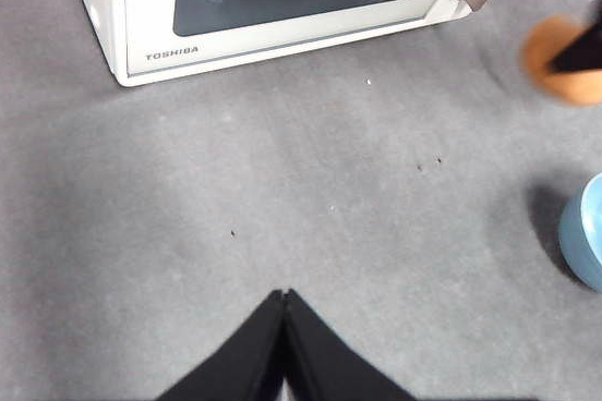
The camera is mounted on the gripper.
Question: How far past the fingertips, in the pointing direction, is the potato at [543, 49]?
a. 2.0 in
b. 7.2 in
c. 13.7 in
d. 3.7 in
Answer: c

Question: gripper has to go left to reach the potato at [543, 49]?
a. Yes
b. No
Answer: b

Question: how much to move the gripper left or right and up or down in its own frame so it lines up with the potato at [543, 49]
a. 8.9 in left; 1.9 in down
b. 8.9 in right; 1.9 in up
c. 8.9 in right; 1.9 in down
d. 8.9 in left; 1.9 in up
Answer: b

